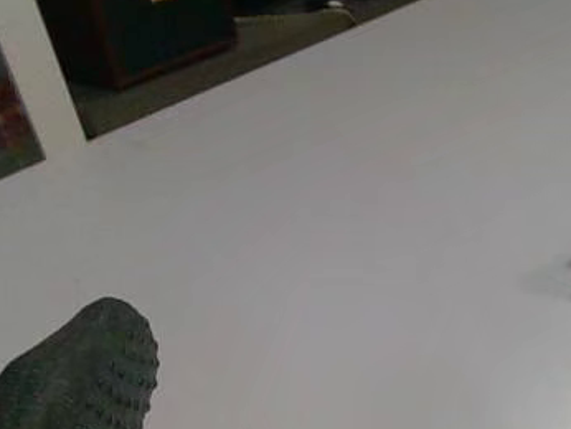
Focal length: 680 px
1. Tell me if the spot at pixel (50, 149) is beyond 48 cm from the camera.
yes
2. Depth reading at the spot at pixel (38, 385)?
7.2 cm
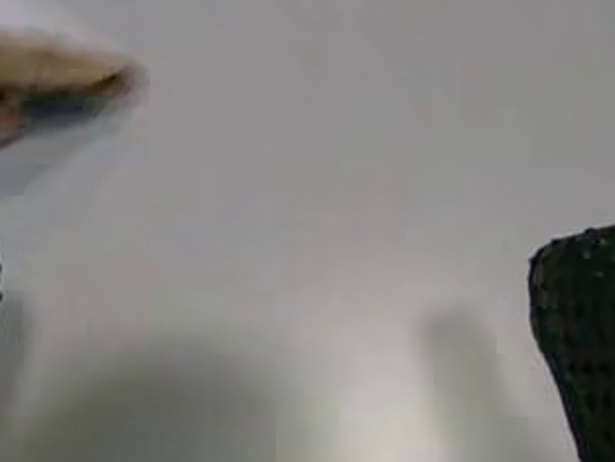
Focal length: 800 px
3. Tell me if the spot at pixel (373, 324) is beyond 20 cm from the camera.
no
4. Depth reading at the spot at pixel (290, 370)?
13.0 cm
